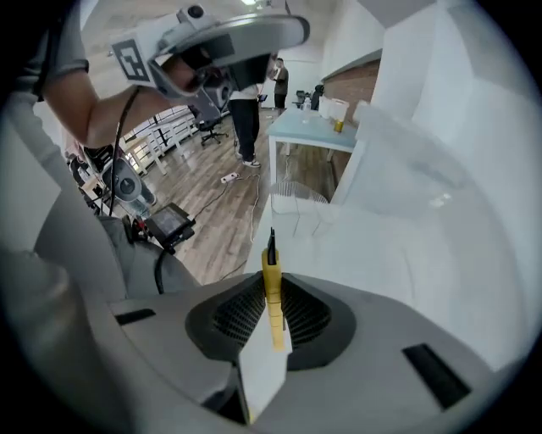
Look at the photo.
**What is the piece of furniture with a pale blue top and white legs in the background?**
A table

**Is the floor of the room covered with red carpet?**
No, the floor has a grey-brown wood-plank look.

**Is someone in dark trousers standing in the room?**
Yes, in the background

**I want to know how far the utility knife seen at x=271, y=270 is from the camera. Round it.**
The camera is 0.1 m from the utility knife seen at x=271, y=270.

